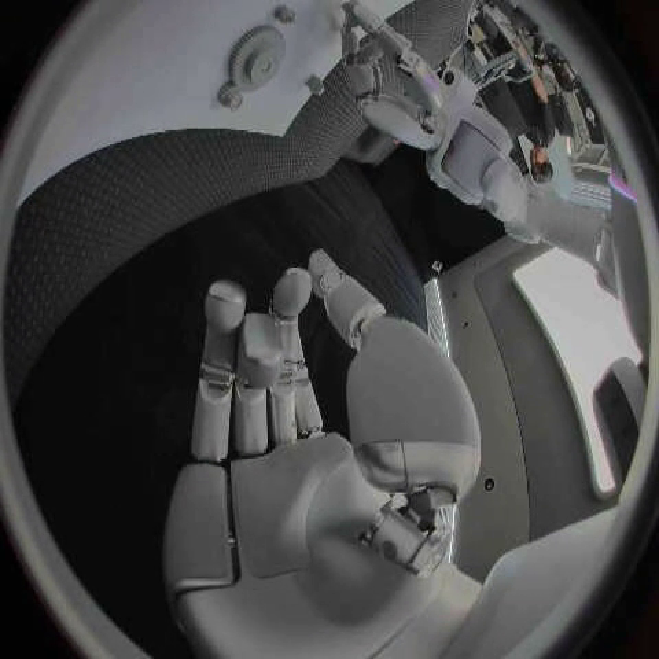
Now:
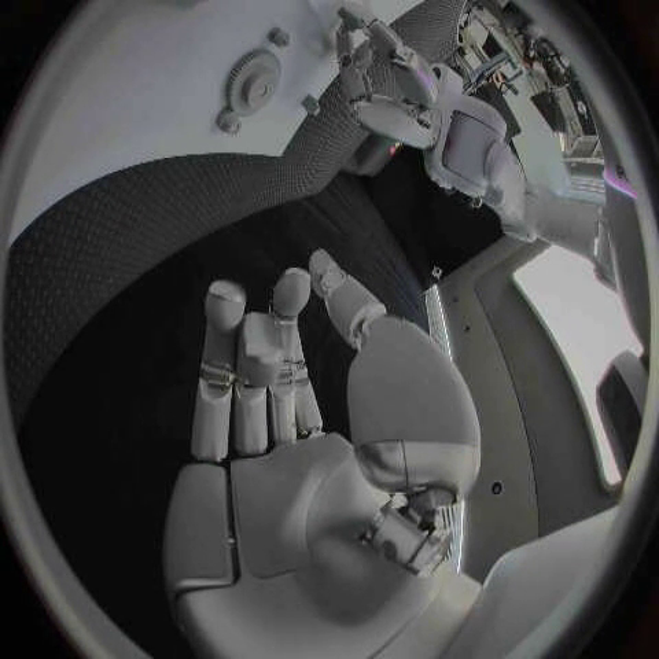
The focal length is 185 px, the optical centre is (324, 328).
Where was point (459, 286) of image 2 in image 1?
[459, 281]
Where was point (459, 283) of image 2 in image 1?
[459, 278]
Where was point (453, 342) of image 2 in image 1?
[452, 339]
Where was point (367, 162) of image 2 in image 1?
[370, 150]
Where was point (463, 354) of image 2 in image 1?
[462, 352]
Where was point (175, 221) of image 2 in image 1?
[173, 198]
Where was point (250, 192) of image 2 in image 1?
[251, 172]
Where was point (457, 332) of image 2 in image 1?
[456, 329]
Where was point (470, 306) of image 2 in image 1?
[469, 302]
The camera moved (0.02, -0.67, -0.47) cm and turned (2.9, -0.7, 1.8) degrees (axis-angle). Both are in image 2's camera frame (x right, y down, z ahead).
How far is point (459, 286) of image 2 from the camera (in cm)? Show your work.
In image 1: (459, 281)
Lens distortion: too large to triangulate
Estimated depth ~ 233.4 cm
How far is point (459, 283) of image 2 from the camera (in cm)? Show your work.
In image 1: (459, 278)
Lens distortion: too large to triangulate
Estimated depth ~ 233.0 cm
